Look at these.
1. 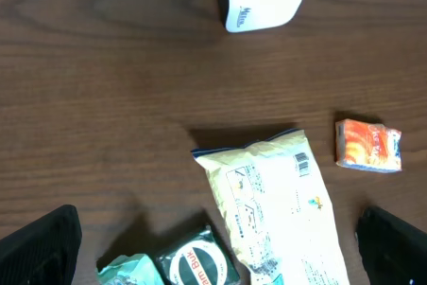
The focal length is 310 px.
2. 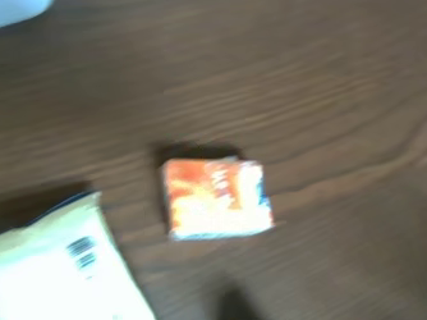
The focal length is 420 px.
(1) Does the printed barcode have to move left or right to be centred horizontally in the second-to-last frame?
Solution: left
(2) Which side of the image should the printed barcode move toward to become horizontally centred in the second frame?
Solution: right
